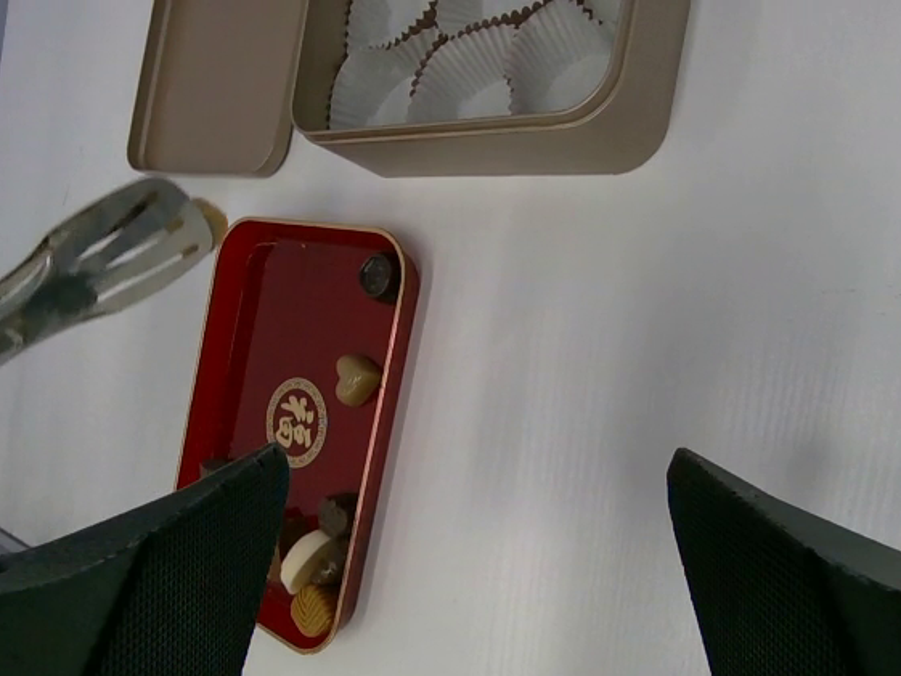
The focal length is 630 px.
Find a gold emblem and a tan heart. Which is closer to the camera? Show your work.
Gold emblem: at (297, 416), depth: about 38.5 cm
Tan heart: at (358, 373), depth: about 34.8 cm
Compare the depths: 34.8 < 38.5
Answer: tan heart
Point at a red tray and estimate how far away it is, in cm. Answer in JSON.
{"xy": [289, 309], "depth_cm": 39.7}
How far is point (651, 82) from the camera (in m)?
0.248
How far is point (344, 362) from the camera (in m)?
0.354
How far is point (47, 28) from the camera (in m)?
0.626
